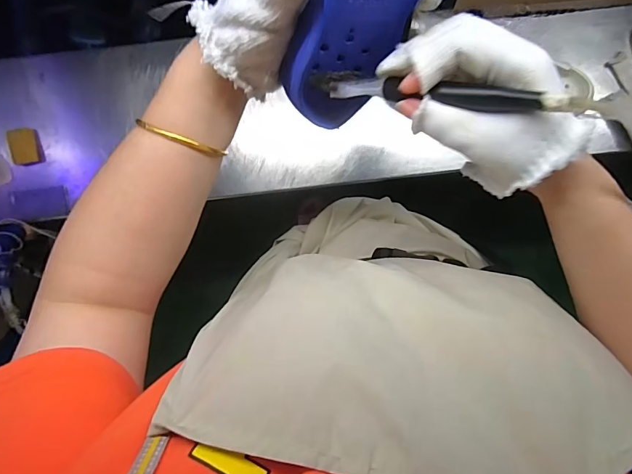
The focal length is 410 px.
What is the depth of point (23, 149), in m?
0.60
